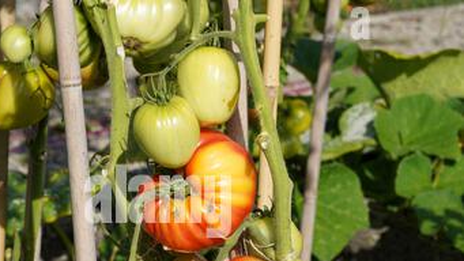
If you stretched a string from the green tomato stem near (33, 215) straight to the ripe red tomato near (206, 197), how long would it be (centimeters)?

37 centimeters

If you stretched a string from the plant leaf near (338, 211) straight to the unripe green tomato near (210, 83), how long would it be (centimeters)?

82 centimeters

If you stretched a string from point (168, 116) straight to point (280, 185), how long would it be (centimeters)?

11 centimeters

